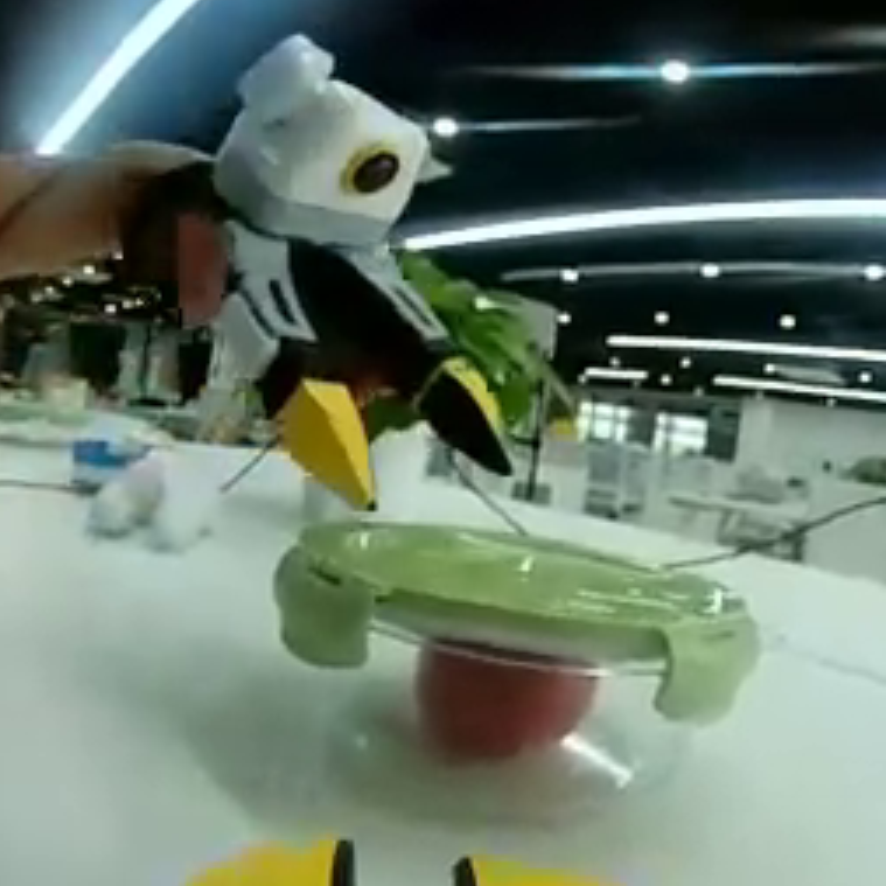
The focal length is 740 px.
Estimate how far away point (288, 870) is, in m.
0.089
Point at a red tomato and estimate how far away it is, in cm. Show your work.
Pixel: (492, 705)
Opposite edges: (418, 703), (590, 703)
Span in pixels = 590 - 418 = 172 px
Actual span: about 6.6 cm
Depth = focal length * actual span / span in pixels = 740 * 6.6 / 172 = 28.4 cm
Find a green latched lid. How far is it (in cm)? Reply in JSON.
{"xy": [530, 607], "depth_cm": 20.9}
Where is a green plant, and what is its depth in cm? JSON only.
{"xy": [485, 320], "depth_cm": 75.3}
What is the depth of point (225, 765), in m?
0.230
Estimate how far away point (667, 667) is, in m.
0.205
